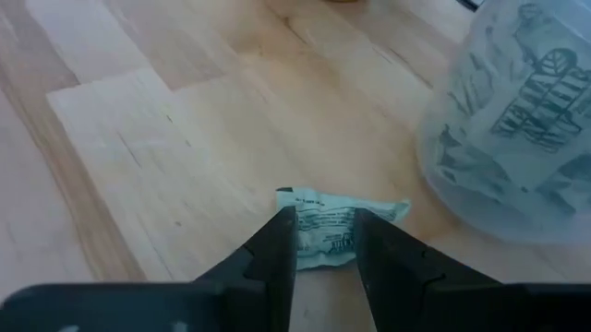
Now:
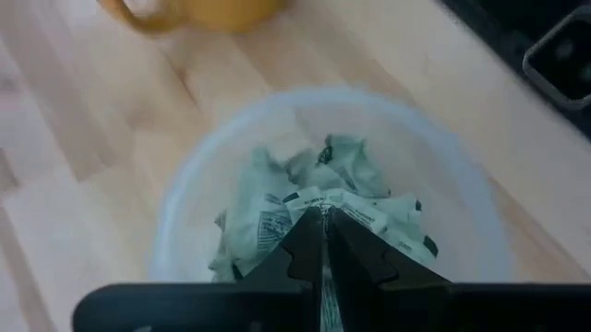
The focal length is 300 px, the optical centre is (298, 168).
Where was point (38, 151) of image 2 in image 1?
[110, 52]
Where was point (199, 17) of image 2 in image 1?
out of view
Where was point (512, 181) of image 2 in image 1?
out of view
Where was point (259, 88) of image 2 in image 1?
[367, 44]
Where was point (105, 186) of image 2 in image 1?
[210, 98]
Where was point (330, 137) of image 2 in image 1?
hidden
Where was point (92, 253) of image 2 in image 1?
[199, 169]
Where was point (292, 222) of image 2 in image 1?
moved
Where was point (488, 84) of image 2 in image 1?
hidden
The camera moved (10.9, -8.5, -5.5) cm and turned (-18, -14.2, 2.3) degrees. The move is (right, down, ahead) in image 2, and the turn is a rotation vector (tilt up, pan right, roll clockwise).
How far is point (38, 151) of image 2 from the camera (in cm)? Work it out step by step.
Same point in image 1: (110, 52)
Lens distortion: small
Corrected for the turn = (110, 52) rotated by (18, 14.2, -2.3) degrees = (172, -44)
Parallax in y = -44 - 151 = -195 px
Pixels from centre = -44 - 168 = -212 px
Depth = (focal length * move down - pixels from centre * move ahead) / parallax = (300 * (-8.5) - (-212) * (-5.5)) / (-195) = (-2550 - 1166) / (-195) = -3716 / (-195) = 19.1 cm
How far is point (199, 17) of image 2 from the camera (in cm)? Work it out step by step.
Same point in image 1: out of view, so can't triangulate
Depth ≈ 19.6 cm
